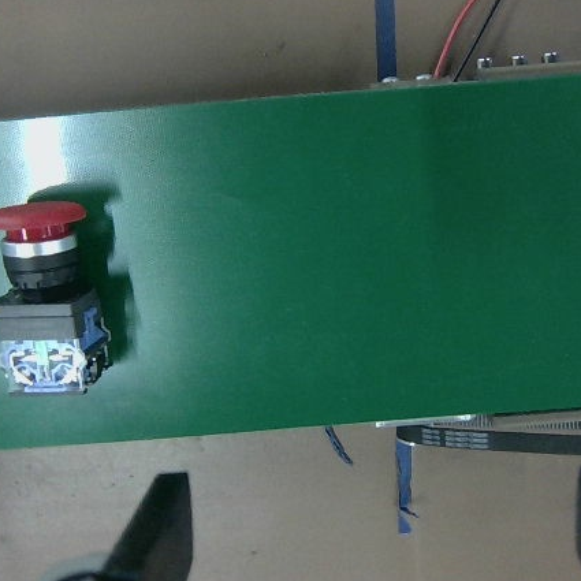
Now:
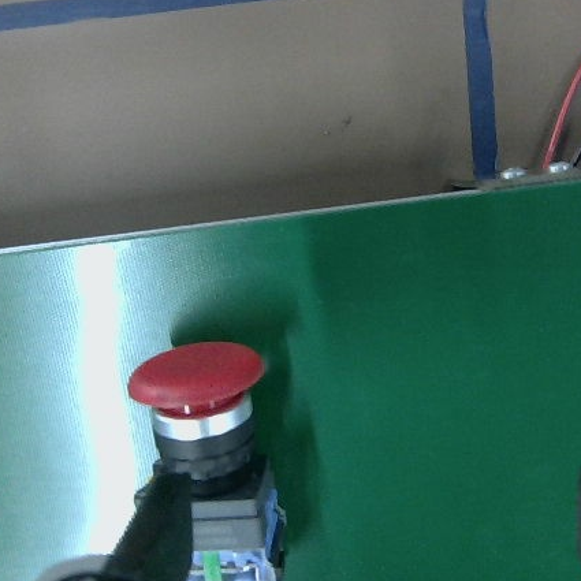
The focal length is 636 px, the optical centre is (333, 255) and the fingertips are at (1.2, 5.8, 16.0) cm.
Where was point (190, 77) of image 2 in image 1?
[156, 4]
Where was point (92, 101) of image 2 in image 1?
[76, 20]
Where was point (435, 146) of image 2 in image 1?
[349, 69]
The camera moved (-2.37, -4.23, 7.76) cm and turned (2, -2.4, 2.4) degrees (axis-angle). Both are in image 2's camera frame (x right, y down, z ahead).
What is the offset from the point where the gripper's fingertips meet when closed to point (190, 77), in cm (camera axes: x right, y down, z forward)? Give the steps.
In image 1: (156, 4)
Lens distortion: small
Corrected for the turn = (156, 4) rotated by (-2, 2.4, -2.4) degrees = (177, 39)
Disparity in y = 39 - 77 = -38 px
Pixels from centre = 39 - 255 = -216 px
Depth = (focal length × move down - pixels from centre × move ahead) / disparity = (636 × (-4.23) - (-216) × 7.76) / (-38) = (-2690.28 - (-1676.16)) / (-38) = -1014.12 / (-38) = 26.7 cm
Right of the camera = (x - centre x) × depth / focal length = (190 - 333) × 26.7 / 636 = -6.0 cm
Down from the camera = (y - centre y) × depth / focal length = (77 - 255) × 26.7 / 636 = -7.5 cm
From the fingertips = (right, down, depth) - fingertips = (-6.0, -7.5, 26.7) - (1.2, 5.8, 16.0) = (-7.2, -13.3, 10.7) cm
Between the fingers? no
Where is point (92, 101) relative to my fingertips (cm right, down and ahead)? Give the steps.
In image 1: (76, 20)
Lens distortion: small
Corrected for the turn = (76, 20) rotated by (-2, 2.4, -2.4) degrees = (100, 58)
Disparity in y = 58 - 101 = -43 px
Pixels from centre = 58 - 255 = -197 px
Depth = (focal length × move down - pixels from centre × move ahead) / disparity = (636 × (-4.23) - (-197) × 7.76) / (-43) = (-2690.28 - (-1528.72)) / (-43) = -1161.56 / (-43) = 27.0 cm
Right of the camera = (x - centre x) × depth / focal length = (92 - 333) × 27.0 / 636 = -10.2 cm
Down from the camera = (y - centre y) × depth / focal length = (101 - 255) × 27.0 / 636 = -6.5 cm
From the fingertips = (right, down, depth) - fingertips = (-10.2, -6.5, 27.0) - (1.2, 5.8, 16.0) = (-11.4, -12.3, 11.0) cm
Between the fingers? no
